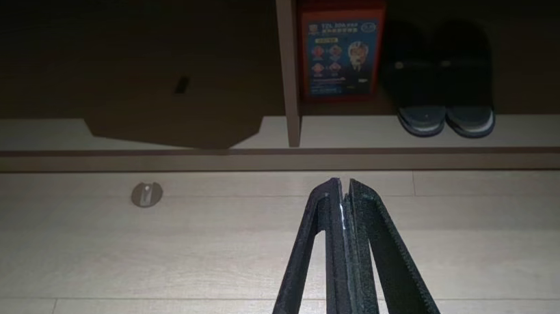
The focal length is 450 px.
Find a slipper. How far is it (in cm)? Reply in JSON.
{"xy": [459, 45], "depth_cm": 85.8}
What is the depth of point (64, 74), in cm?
88.7
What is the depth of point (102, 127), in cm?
82.6
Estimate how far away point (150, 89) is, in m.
0.861
